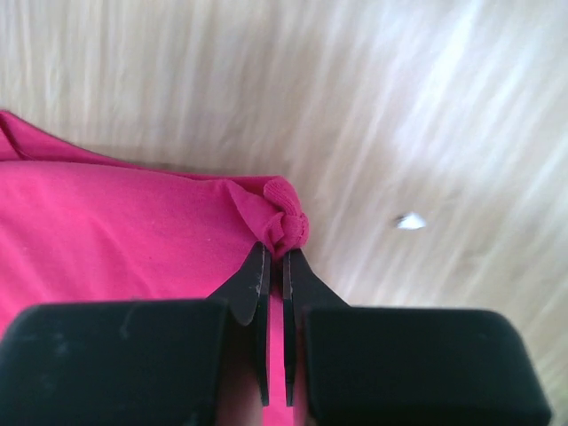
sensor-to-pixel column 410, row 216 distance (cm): 18.4
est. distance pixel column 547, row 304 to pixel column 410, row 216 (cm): 9.4
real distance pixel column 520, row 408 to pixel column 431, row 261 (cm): 17.4
